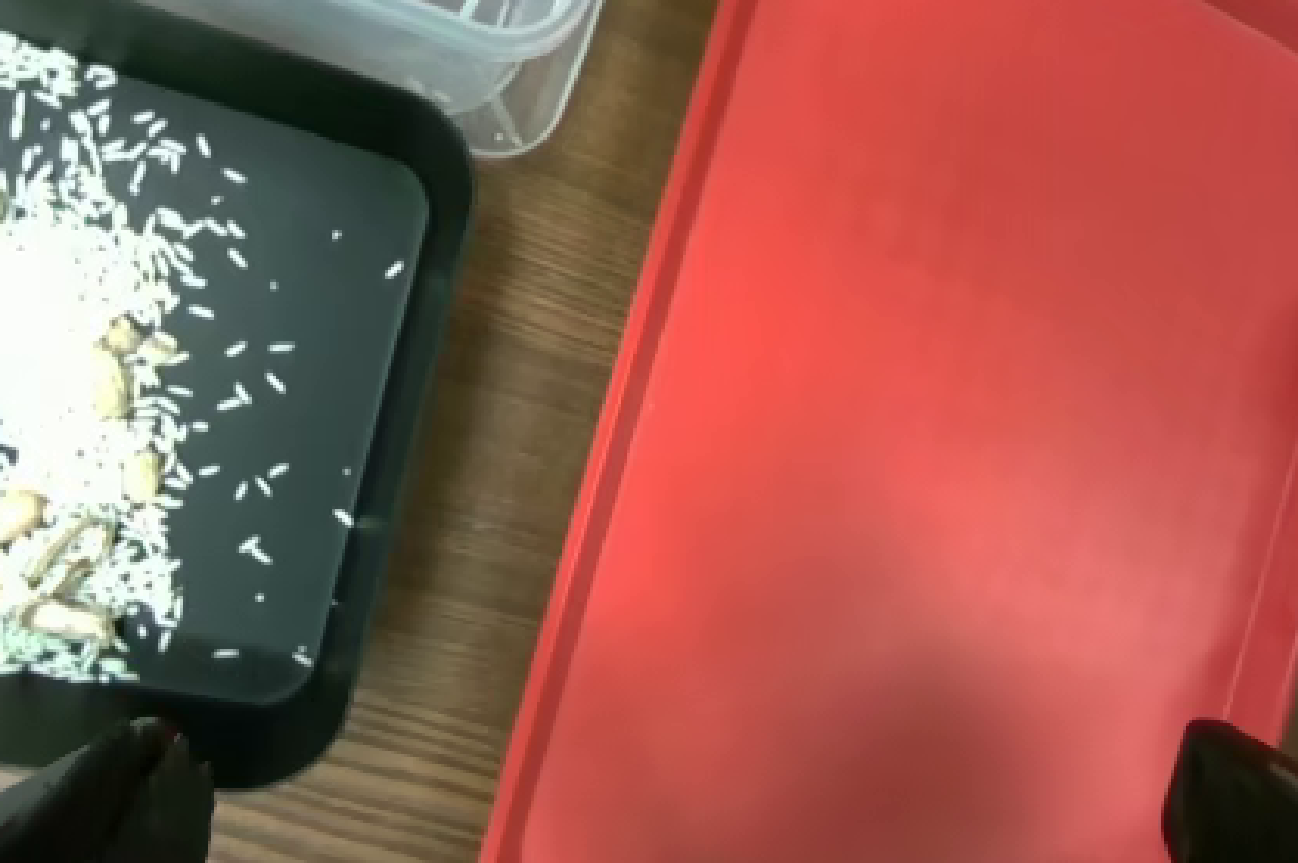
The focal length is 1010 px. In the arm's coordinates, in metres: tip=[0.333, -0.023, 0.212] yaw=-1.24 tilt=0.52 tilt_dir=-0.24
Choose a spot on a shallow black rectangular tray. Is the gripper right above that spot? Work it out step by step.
Shallow black rectangular tray: pixel (392, 482)
Where the gripper would land: (469, 508)
Error right in the image ≈ -0.023 m
Error up in the image ≈ 0.010 m
Image right, in the arm's axes = (cos(yaw), sin(yaw)) = (cos(-1.24), sin(-1.24)) = (0.325, -0.946)
Image up, in the arm's axes = (-sin(yaw), cos(yaw)) = (0.946, 0.325)
Move = error right · image right + error up · image up = -0.023 · (0.325, -0.946) + 0.010 · (0.946, 0.325) = (0.002, 0.025) m
Goal = tip + move = (0.333, -0.023) + (0.002, 0.025) = (0.335, 0.002) m
Distance to move = √(0.002² + 0.025²) = 0.025 m
Lined up (within 0.02 m)? 0.025 ≥ 0.02, so no
